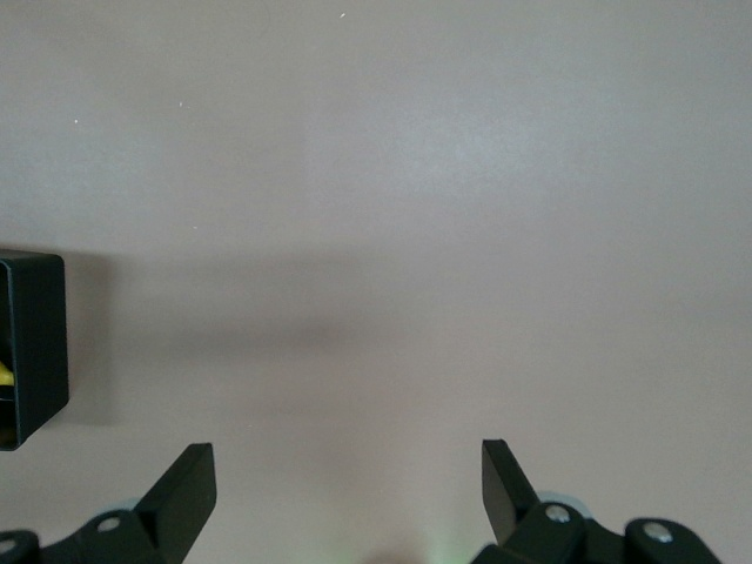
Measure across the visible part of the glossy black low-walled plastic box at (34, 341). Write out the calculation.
True span: about 22.5 cm
Endpoints: (34, 253), (34, 430)
Apparent span = 430 - 253 = 177 px
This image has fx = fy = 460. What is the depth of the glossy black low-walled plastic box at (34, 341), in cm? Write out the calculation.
Depth = focal length * true span / apparent span = 460 * 22.5 / 177 = 58.5 cm
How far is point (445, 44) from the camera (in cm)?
55.3
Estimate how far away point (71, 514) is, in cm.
69.0
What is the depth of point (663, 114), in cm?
56.1
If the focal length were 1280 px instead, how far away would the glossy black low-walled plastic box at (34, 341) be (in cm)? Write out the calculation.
Depth = focal length * true span / apparent span = 1280 * 22.5 / 177 = 162.7 cm
